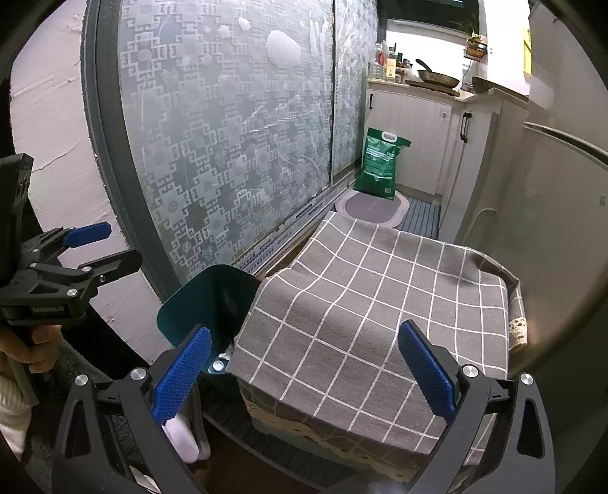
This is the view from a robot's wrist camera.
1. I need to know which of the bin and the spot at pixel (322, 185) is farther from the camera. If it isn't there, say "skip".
the spot at pixel (322, 185)
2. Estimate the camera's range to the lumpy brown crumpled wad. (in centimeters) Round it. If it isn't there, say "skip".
skip
